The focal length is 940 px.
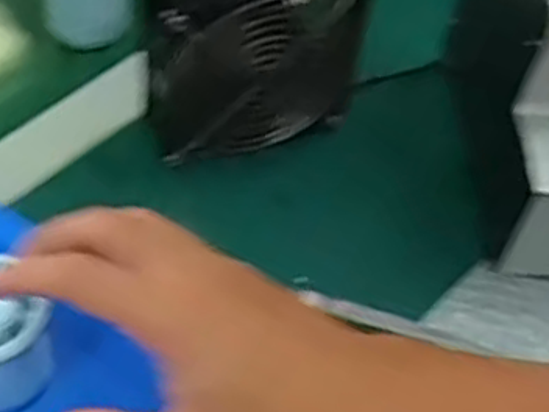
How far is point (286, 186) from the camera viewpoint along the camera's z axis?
569mm

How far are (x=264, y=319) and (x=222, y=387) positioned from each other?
0.03 m

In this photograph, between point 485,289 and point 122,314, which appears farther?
point 485,289

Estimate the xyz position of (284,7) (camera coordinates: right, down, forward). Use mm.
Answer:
(5, -104, 494)

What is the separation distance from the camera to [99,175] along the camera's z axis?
0.53 meters

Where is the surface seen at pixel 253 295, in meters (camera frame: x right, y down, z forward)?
(-0.008, 0.035, 0.365)

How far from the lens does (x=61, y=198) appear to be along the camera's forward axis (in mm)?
528

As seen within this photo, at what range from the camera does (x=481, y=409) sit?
0.37 meters

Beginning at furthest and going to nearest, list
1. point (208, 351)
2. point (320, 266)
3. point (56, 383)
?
point (320, 266) > point (56, 383) > point (208, 351)

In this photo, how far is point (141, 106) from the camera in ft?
1.85

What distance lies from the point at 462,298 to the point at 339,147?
125 millimetres

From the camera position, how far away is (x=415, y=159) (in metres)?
0.60

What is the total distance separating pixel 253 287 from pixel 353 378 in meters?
0.05

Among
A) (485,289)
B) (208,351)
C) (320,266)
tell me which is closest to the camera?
(208,351)

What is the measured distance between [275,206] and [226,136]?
51 mm

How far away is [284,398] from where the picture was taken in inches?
13.67

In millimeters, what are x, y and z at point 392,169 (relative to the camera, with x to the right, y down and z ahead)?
(72, -23, 595)

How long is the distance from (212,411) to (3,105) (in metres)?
0.95

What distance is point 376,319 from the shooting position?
49.6cm

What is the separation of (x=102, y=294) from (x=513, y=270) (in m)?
0.26

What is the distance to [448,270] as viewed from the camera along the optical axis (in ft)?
1.93

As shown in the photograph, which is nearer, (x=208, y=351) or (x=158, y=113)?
(x=208, y=351)

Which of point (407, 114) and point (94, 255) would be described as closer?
point (94, 255)
